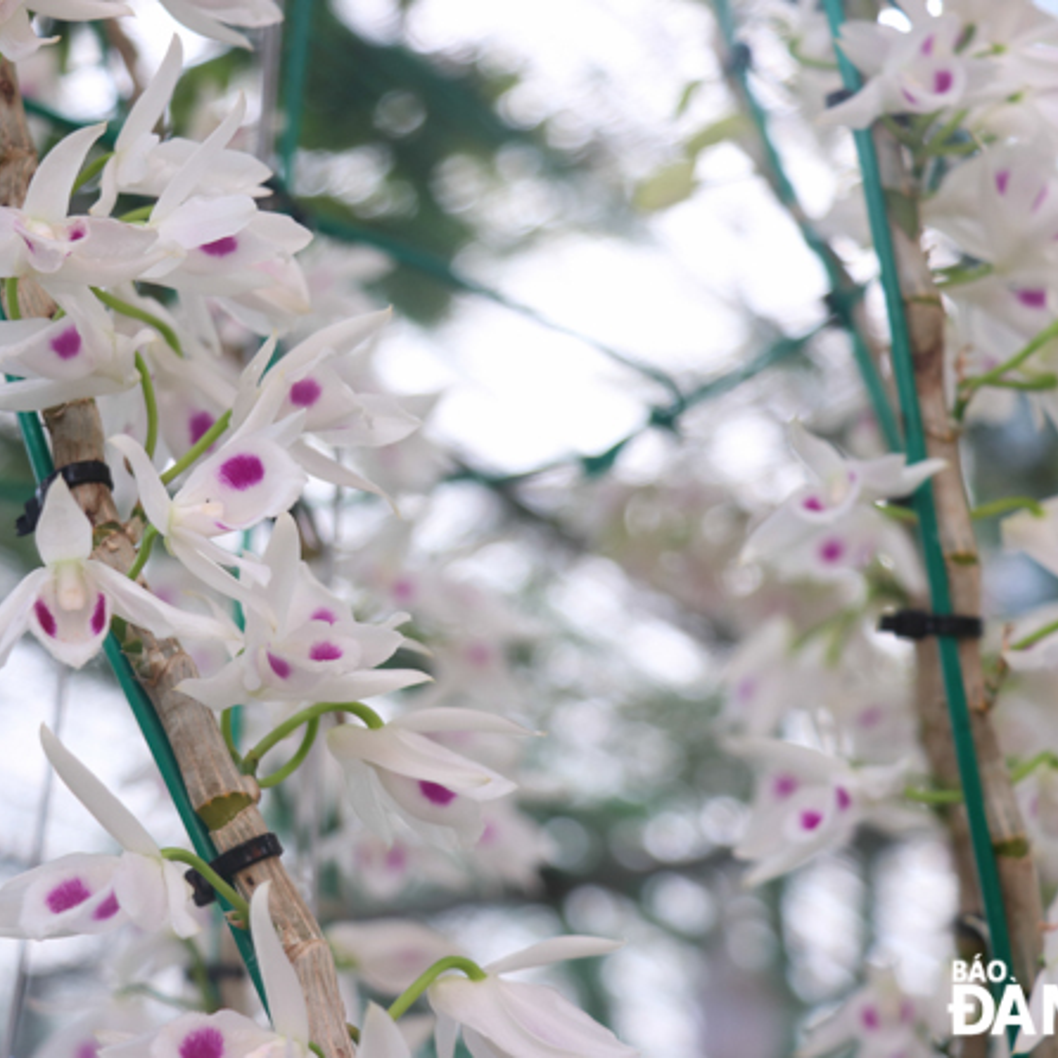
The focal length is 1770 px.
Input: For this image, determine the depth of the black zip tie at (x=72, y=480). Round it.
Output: 0.39 m
